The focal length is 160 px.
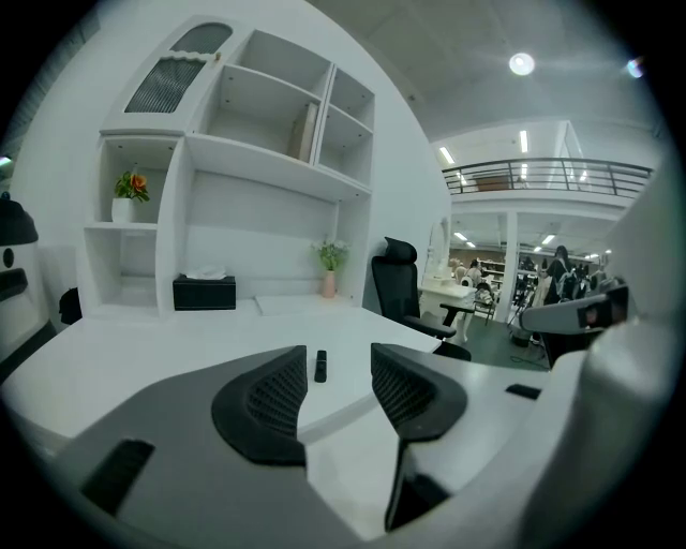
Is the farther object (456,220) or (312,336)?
(456,220)

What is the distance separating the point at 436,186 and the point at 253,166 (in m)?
1.995

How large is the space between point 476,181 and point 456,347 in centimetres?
483.8

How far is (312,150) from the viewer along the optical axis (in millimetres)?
472

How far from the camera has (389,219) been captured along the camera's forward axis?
110.1cm

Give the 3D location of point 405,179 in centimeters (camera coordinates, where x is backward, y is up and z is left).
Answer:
(-118.8, 75.8, -53.1)

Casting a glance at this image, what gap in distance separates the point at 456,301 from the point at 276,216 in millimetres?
1521

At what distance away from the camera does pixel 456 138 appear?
299.6 cm

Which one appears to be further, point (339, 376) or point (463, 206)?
point (463, 206)

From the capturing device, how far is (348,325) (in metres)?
0.500

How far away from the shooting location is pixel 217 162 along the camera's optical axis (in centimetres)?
40.3

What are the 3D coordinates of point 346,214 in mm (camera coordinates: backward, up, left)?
(-788, 281, -25)

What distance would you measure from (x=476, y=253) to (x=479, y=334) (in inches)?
118.42

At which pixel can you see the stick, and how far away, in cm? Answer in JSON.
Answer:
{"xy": [318, 367], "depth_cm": 25.5}

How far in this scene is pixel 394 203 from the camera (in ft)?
3.679

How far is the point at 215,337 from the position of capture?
1.005 feet

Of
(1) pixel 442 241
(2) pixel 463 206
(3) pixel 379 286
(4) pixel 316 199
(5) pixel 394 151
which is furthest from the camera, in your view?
(2) pixel 463 206

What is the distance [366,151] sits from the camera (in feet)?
2.166
